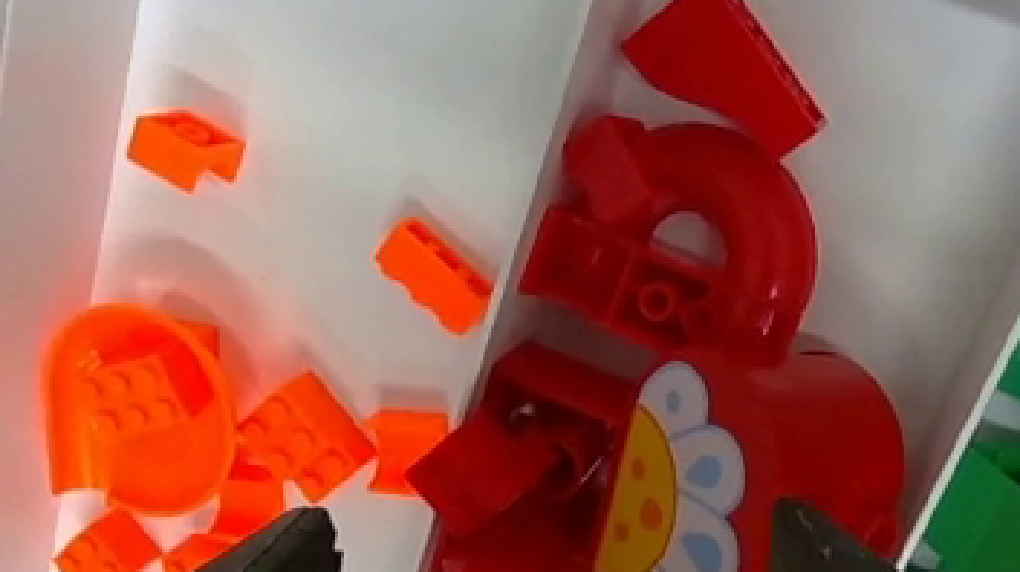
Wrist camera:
Tap the small orange lego near (174, 143) on its right side, camera view. Does the small orange lego near (174, 143) end up farther or closer, relative to the small orange brick near (394, 429)?
=> Farther.
Would sliding the small orange lego near (174, 143) a little rightward in the image bring it nearer to the small orange brick near (394, 429)?
=> Yes.
